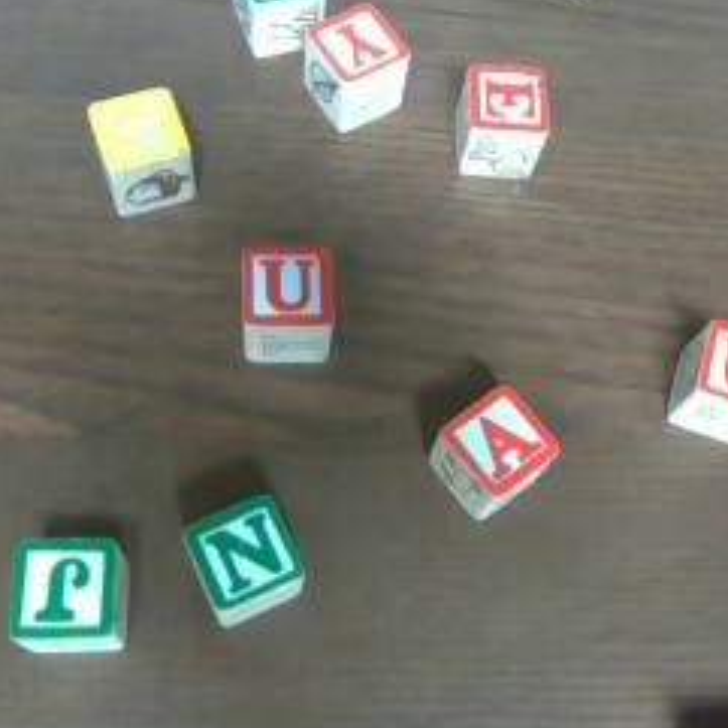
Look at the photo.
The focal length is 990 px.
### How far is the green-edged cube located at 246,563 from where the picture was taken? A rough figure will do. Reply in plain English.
Looks like 30 centimetres.

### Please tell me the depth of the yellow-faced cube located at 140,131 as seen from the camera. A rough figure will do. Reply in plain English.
Depth: 35 centimetres.

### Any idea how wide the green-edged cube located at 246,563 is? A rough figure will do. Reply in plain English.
I'd estimate 3 centimetres.

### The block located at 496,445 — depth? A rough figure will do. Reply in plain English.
32 centimetres.

